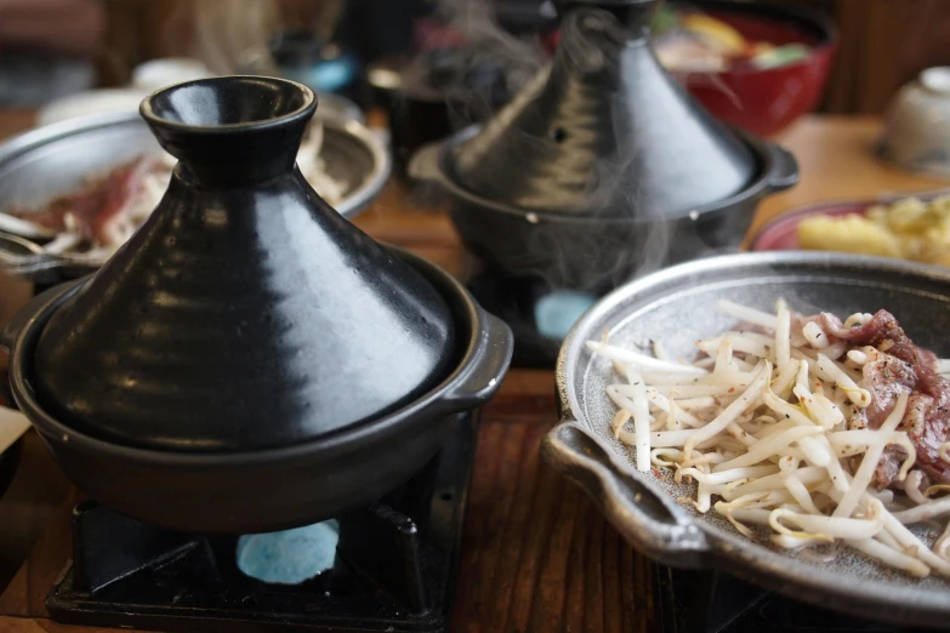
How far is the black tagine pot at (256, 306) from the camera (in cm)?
53.7
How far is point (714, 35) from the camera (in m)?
1.31
